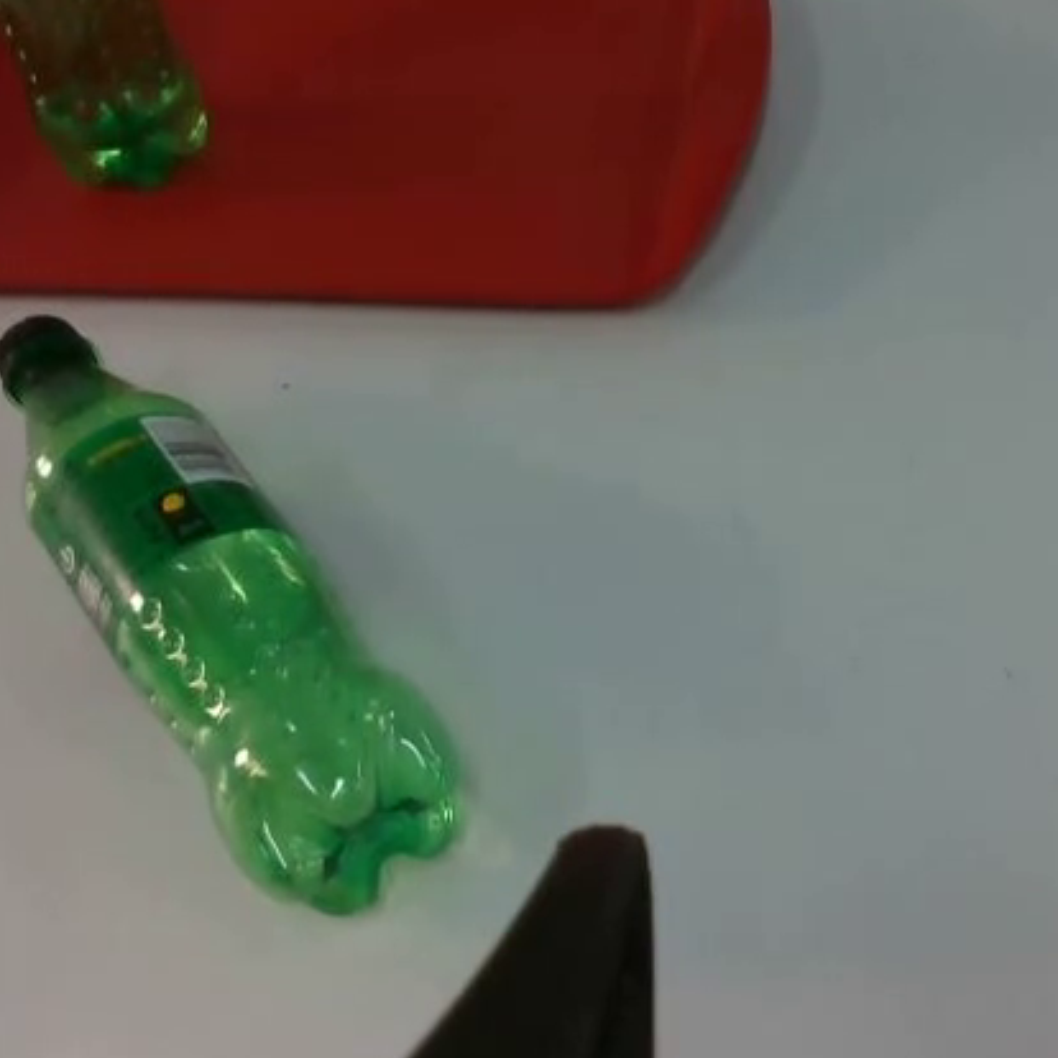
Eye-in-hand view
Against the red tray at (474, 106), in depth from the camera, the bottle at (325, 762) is closer.
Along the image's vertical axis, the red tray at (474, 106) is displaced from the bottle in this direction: up.
